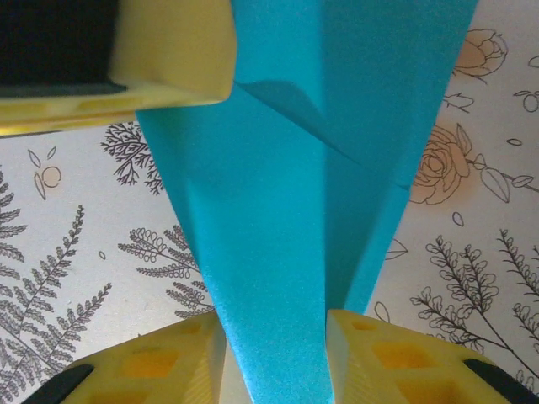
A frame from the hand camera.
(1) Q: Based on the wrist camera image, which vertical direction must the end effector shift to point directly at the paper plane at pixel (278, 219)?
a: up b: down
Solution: a
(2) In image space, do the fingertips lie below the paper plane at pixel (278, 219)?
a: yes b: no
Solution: a
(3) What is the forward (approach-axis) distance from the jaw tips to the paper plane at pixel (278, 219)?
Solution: 1.7 cm
